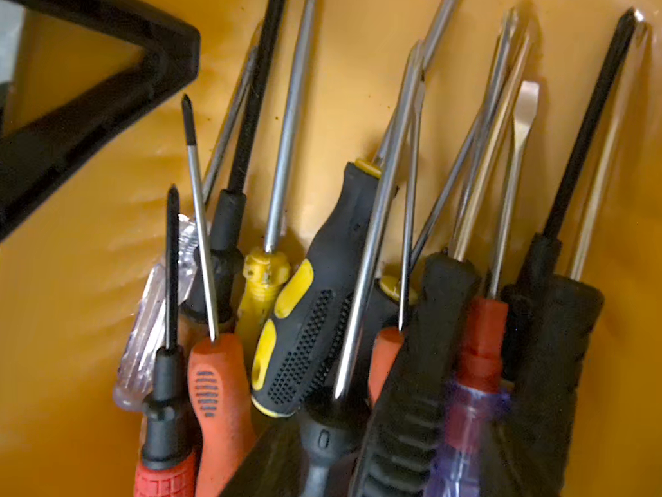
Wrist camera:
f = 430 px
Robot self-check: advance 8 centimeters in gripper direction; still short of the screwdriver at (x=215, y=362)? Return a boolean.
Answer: False
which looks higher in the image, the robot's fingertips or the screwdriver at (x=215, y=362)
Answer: The screwdriver at (x=215, y=362).
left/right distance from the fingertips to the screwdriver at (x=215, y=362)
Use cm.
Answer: Left 5.1 centimeters.
